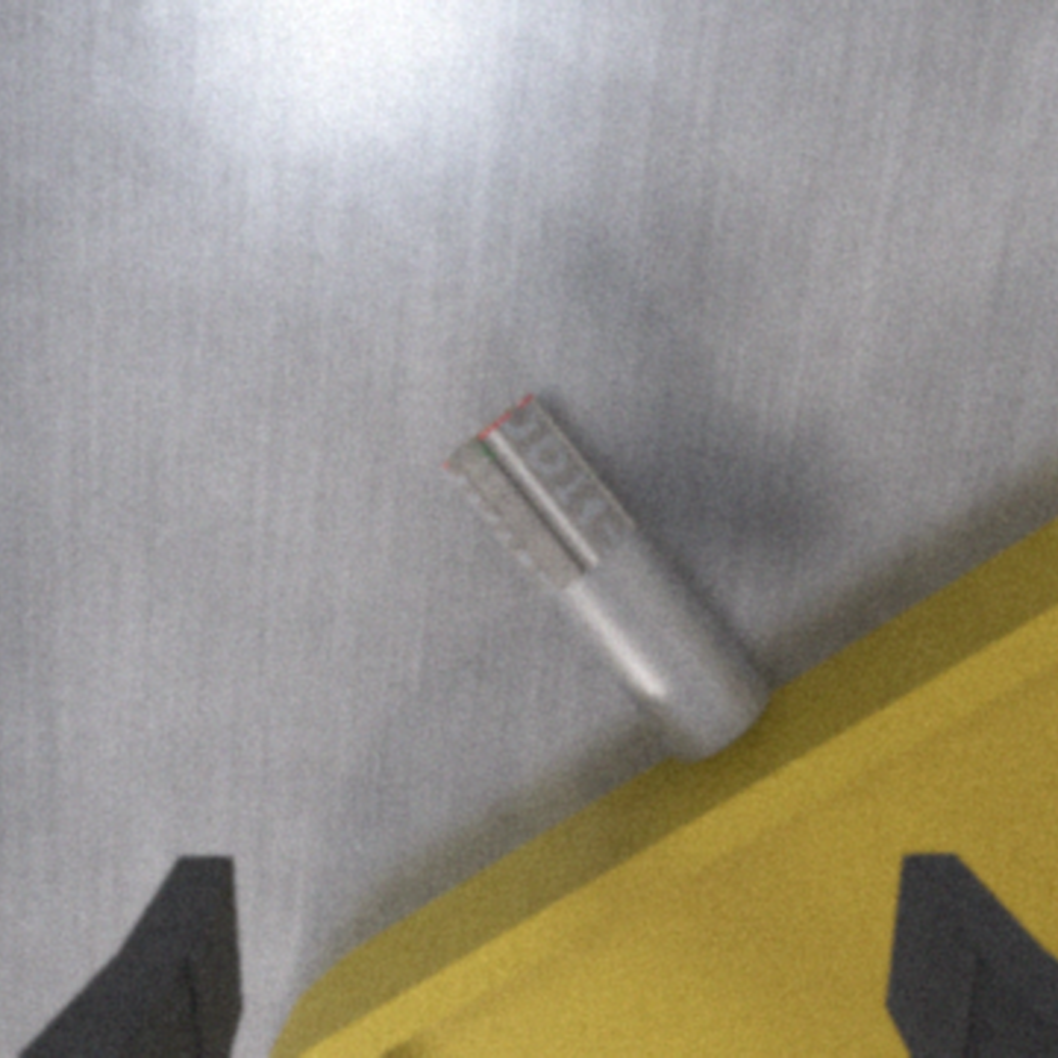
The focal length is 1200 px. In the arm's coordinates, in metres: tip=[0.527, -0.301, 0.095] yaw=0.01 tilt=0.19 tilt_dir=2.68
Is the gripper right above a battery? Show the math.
Battery: at (609, 580)
Going straight down, the gripper lands at: (610, 665)
Error right in the image ~ -0.001 m
Error up in the image ~ 0.016 m
Image right, in the arm's axes = (cos(yaw), sin(yaw)) = (cos(0.01), sin(0.01)) = (1.000, 0.010)
Image up, in the arm's axes = (-sin(yaw), cos(yaw)) = (-0.010, 1.000)
Move = error right * image right + error up * image up = -0.001 * (1.000, 0.010) + 0.016 * (-0.010, 1.000) = (-0.001, 0.016) m
Target = tip + move = (0.527, -0.301) + (-0.001, 0.016) = (0.526, -0.285) m
Distance to move = sqrt((-0.001)**2 + 0.016**2) = 0.016 m
Lined up (within 0.02 m)? 0.016 < 0.02, so yes
